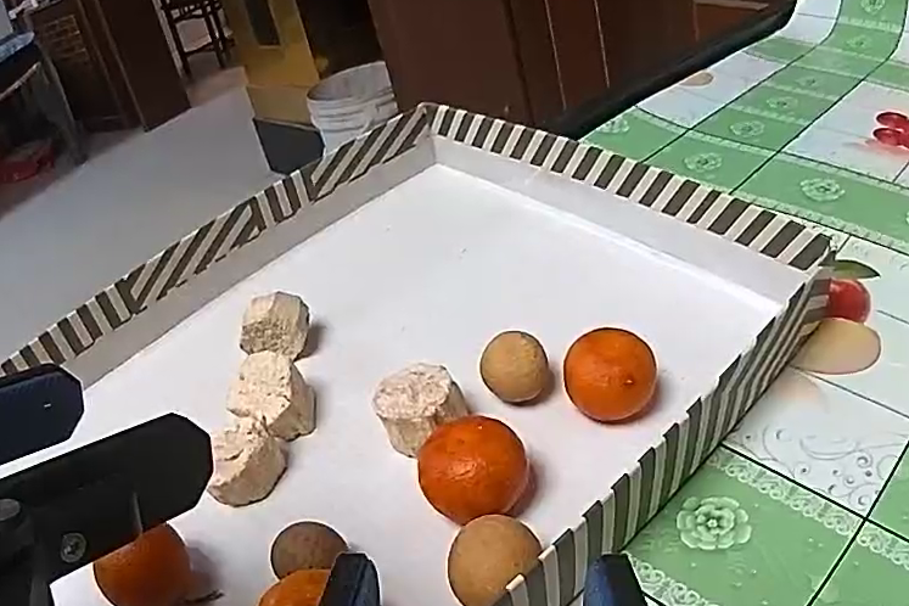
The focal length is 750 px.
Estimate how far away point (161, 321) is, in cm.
32.1
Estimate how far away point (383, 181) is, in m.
0.377
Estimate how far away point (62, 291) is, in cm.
221.2
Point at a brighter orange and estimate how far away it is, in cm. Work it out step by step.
Pixel: (607, 366)
Edges: (562, 374), (656, 374)
Size in the image = 656 − 562 = 94 px
Physical size ≈ 3.1 cm
Depth = focal length × physical size / size in the image = 750 × 3.1 / 94 = 24.7 cm
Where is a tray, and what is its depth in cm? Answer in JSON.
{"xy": [445, 230], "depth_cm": 34.9}
